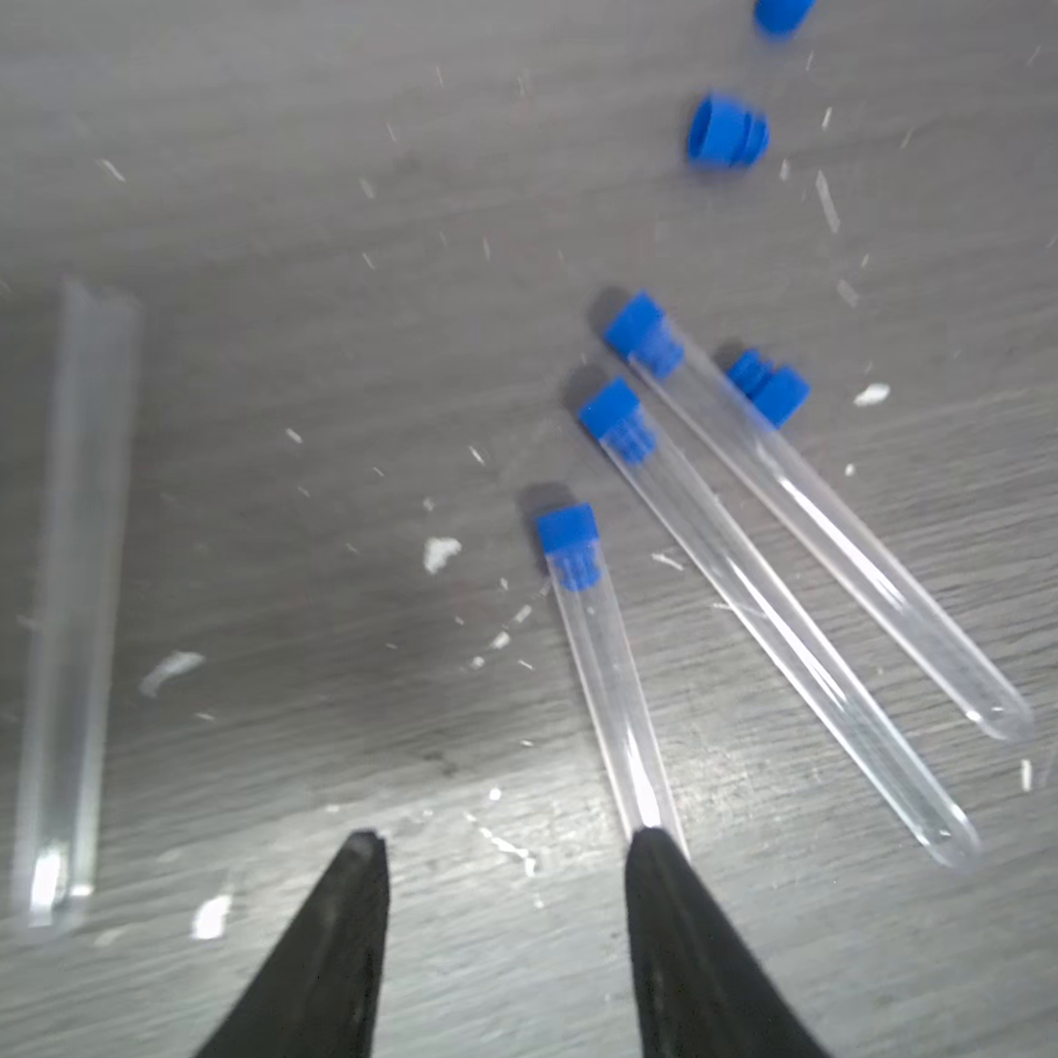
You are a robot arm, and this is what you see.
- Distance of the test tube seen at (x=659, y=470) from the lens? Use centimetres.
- About 17.4 cm
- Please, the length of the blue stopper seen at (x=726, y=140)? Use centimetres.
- About 2.2 cm
